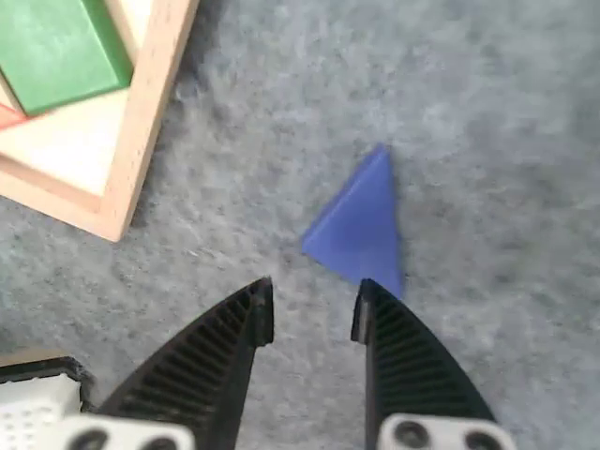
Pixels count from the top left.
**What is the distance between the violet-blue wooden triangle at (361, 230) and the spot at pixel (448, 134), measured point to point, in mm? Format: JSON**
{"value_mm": 41}

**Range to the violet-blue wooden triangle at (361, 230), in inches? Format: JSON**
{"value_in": 5.6}

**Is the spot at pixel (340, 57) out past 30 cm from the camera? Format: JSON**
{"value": false}

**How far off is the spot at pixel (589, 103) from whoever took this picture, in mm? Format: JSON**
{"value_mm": 126}

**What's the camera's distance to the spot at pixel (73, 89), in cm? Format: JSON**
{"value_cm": 12.6}

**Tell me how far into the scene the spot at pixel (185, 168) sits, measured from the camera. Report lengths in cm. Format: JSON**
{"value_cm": 14.5}

